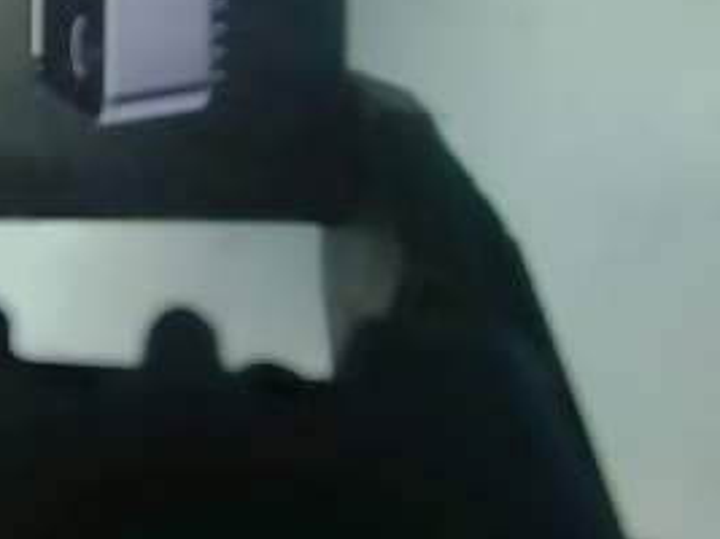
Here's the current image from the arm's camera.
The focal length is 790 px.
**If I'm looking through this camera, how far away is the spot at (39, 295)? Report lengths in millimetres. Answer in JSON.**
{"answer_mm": 177}

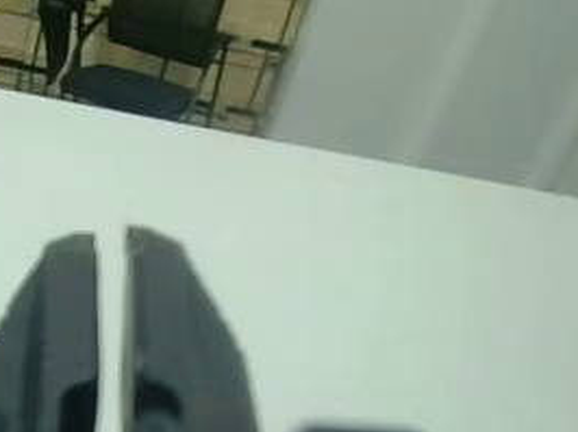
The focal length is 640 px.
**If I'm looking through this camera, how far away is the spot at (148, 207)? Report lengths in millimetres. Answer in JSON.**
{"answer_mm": 443}

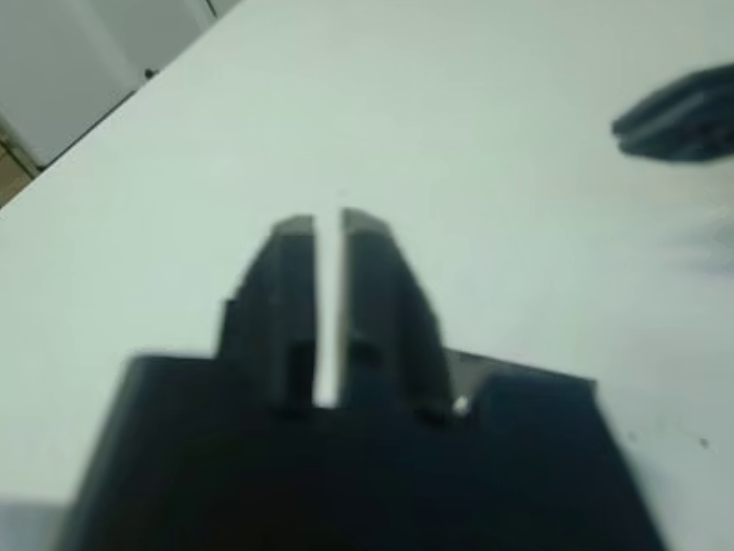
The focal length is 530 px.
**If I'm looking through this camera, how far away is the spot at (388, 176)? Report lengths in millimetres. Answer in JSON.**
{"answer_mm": 341}

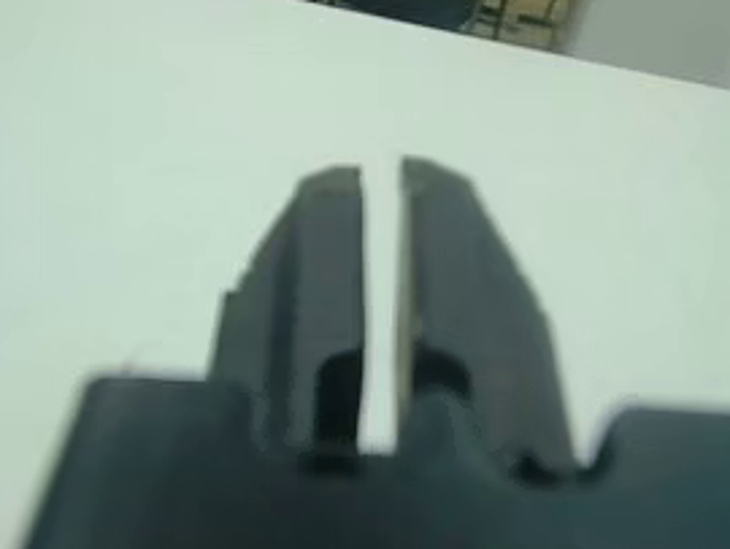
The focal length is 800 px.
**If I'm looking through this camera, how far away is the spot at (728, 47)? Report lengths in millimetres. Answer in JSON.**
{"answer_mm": 2656}

